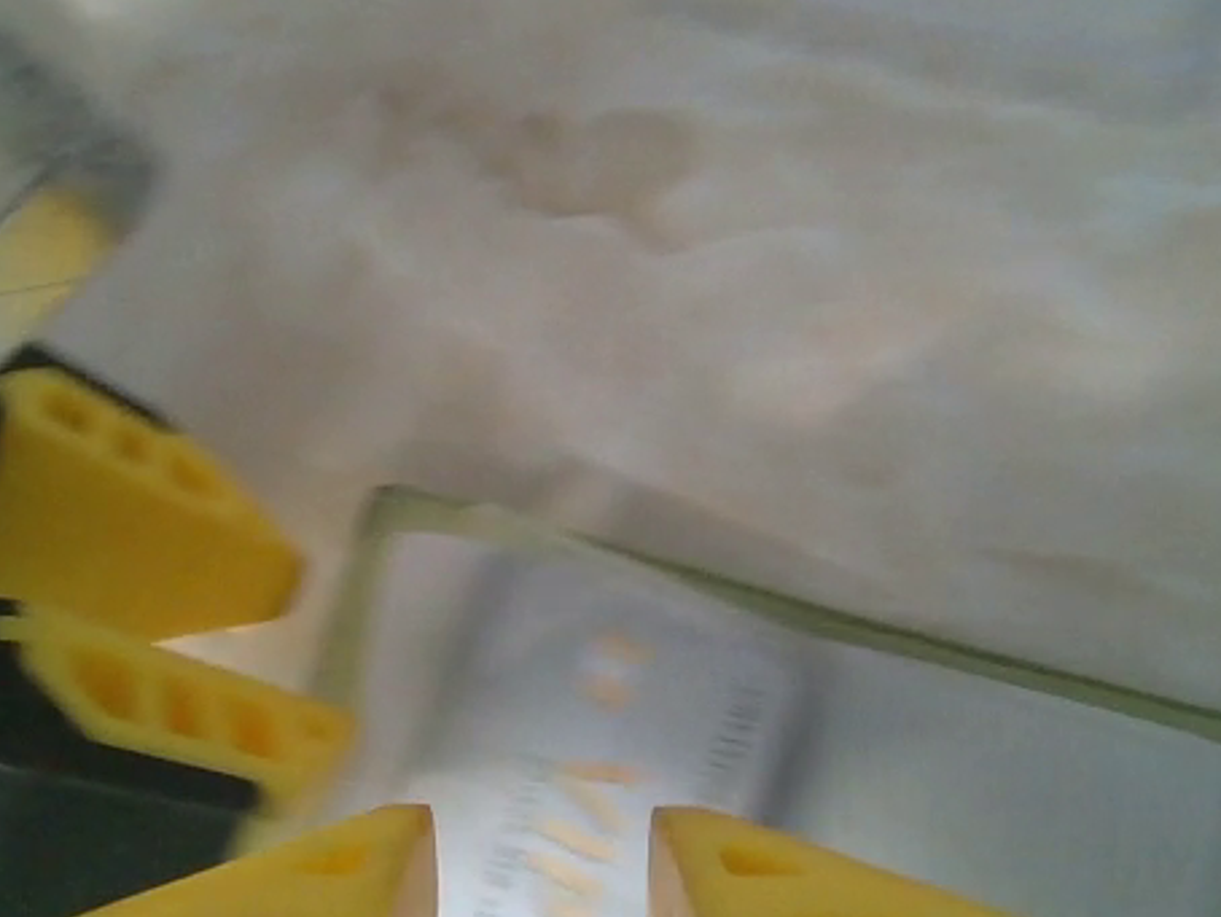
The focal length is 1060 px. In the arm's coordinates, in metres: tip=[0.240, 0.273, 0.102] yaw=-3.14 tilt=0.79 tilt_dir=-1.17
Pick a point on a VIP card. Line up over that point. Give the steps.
VIP card: pixel (595, 746)
Spot straight below the gripper: (743, 804)
Offset right in the image ≈ -0.021 m
Offset up in the image ≈ 0.010 m
Image right, in the arm's axes = (cos(yaw), sin(yaw)) = (cos(-3.14), sin(-3.14)) = (-1.000, -0.002)
Image up, in the arm's axes = (-sin(yaw), cos(yaw)) = (0.002, -1.000)
Move = offset right * image right + offset up * image up = -0.021 * (-1.000, -0.002) + 0.010 * (0.002, -1.000) = (0.021, -0.010) m
Goal = tip + move = (0.240, 0.273) + (0.021, -0.010) = (0.261, 0.263) m
Length of the move = sqrt(0.021^2 + (-0.010)^2) = 0.023 m
Lined up before moving (within 0.02 m)? 0.023 >= 0.02, so no
